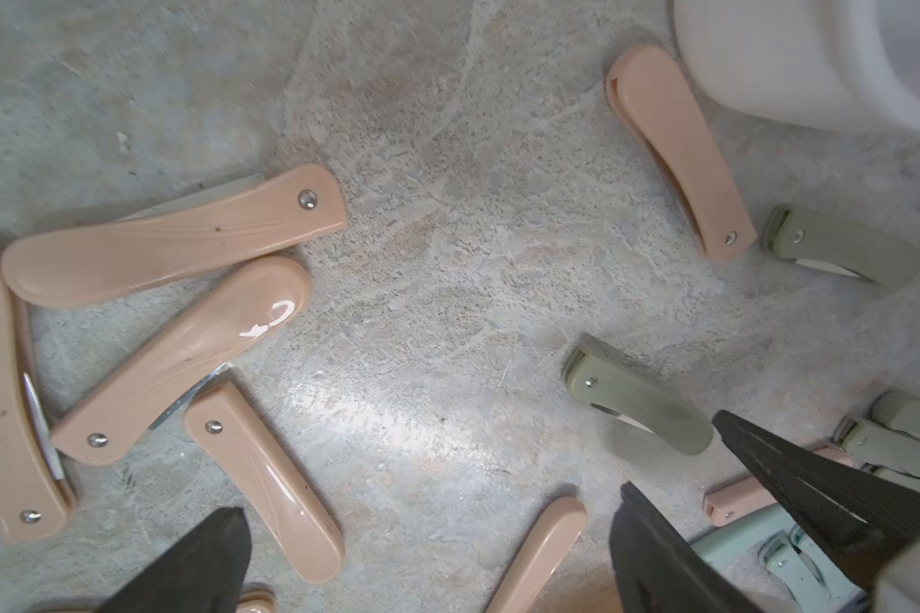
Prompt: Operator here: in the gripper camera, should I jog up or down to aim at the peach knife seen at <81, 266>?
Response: up

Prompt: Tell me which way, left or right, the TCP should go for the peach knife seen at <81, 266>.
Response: left

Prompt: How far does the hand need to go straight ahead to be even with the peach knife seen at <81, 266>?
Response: about 4.2 cm

